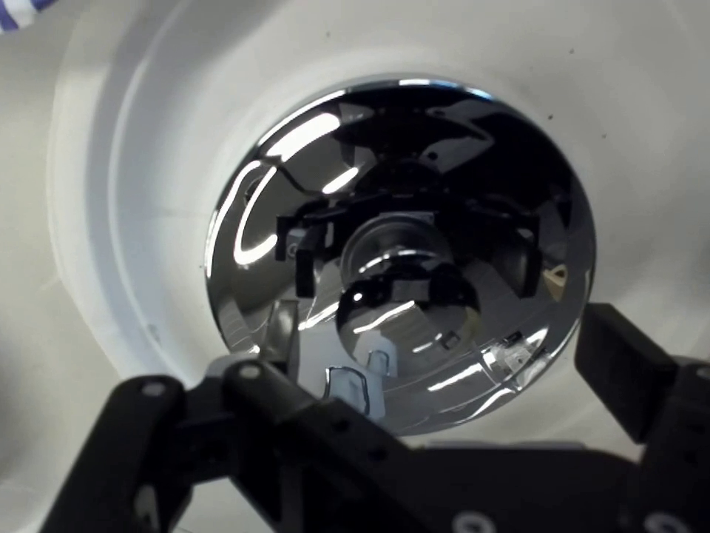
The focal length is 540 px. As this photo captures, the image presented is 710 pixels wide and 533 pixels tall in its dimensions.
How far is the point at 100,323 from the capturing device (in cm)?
17.7

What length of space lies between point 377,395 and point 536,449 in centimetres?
9.5

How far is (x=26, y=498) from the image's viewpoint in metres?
0.23

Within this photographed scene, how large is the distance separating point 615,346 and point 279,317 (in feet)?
0.28

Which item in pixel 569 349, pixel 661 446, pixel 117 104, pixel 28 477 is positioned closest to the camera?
pixel 661 446

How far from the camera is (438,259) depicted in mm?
168

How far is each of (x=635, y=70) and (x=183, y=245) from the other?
0.15 metres

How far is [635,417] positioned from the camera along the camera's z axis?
5.25 inches

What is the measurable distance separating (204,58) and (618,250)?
150 millimetres

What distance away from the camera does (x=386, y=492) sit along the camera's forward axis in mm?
74

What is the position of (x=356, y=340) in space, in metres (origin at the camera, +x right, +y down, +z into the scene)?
(0.000, 0.024, 0.179)

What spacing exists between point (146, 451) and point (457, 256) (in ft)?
0.37

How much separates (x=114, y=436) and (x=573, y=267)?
145 millimetres

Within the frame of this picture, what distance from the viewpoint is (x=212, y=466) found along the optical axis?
4.50 inches

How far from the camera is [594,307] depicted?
15.5cm

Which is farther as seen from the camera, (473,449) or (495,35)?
(495,35)

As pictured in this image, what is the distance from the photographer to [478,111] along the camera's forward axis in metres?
0.16

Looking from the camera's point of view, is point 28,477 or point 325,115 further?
point 28,477

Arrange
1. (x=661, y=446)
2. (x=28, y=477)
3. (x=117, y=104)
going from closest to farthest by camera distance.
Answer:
(x=661, y=446)
(x=117, y=104)
(x=28, y=477)

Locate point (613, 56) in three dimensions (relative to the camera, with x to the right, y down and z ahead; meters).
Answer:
(0.077, -0.063, 0.166)

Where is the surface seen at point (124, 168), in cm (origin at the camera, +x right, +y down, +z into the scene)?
(-7.1, -3.0, 16.5)

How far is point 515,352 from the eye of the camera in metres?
0.19

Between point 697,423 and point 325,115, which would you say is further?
point 325,115
